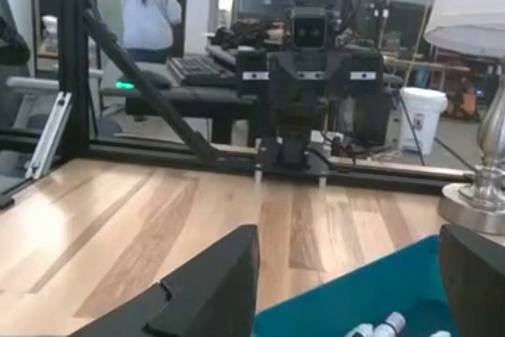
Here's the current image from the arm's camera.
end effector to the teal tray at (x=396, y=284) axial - 25 cm
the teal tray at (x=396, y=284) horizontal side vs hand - right
